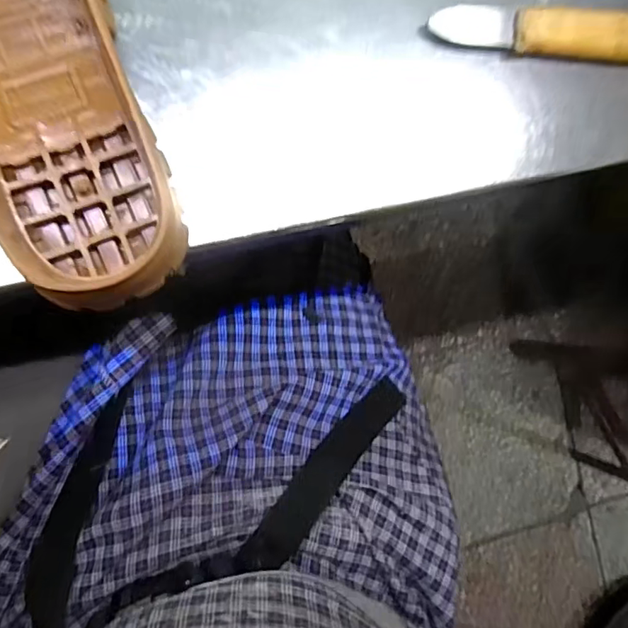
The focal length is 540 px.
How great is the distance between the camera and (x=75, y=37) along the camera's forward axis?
0.894 ft

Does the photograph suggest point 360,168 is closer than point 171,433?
Yes

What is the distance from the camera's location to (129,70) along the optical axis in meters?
0.287

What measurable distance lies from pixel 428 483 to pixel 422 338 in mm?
653

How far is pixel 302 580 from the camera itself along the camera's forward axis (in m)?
0.365

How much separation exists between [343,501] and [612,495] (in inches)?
38.83

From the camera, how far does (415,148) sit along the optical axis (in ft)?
1.068

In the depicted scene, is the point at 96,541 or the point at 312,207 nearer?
the point at 312,207

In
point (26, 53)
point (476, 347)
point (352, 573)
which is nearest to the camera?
point (26, 53)

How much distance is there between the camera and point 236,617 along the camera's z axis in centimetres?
32.9

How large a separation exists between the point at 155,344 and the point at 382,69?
0.245 m

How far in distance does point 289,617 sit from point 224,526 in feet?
0.273

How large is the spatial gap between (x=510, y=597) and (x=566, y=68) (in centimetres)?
109.8

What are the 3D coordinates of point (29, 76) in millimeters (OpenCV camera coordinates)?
(-146, -122, 263)

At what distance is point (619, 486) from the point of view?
1.176 metres

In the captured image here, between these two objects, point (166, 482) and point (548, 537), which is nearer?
point (166, 482)

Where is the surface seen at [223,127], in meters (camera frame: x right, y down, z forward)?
(-0.053, -0.108, 0.305)

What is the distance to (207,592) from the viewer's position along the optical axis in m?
0.348

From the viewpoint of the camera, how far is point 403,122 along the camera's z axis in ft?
1.065

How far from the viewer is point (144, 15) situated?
289mm

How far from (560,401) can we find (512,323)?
0.614ft

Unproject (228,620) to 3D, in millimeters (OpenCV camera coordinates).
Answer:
(-52, 183, 326)

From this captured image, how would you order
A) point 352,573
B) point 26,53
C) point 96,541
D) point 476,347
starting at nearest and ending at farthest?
point 26,53
point 96,541
point 352,573
point 476,347
